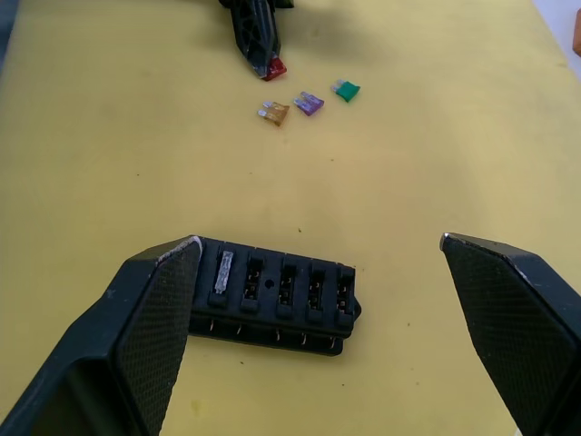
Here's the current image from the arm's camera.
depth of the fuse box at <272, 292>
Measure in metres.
about 0.176 m
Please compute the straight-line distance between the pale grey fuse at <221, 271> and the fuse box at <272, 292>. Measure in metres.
about 0.028 m
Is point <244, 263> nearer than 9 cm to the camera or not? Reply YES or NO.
NO
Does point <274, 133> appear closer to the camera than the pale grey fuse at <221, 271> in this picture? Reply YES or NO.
NO
